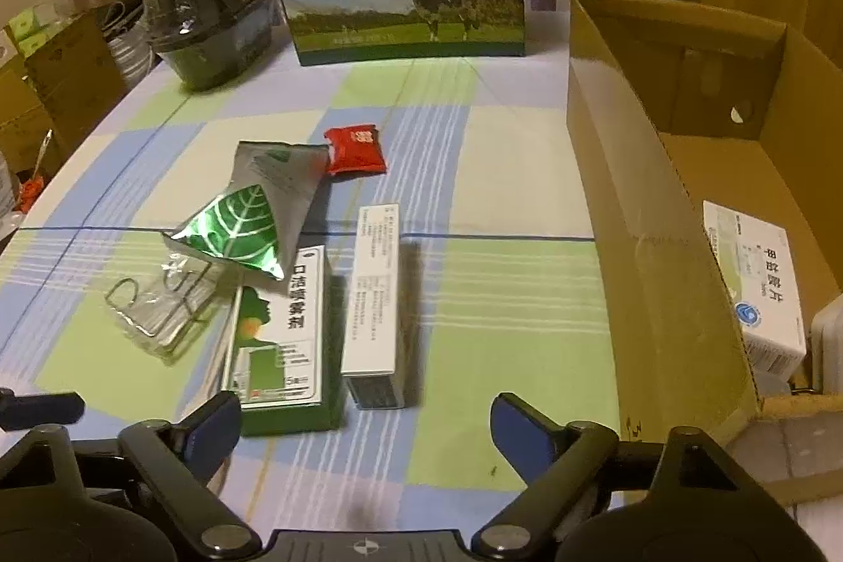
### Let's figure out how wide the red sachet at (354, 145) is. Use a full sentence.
The real-world width of the red sachet at (354, 145) is close to 4.1 cm.

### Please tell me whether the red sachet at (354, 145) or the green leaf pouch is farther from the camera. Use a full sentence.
Out of the red sachet at (354, 145) and the green leaf pouch, the one further from the camera is the red sachet.

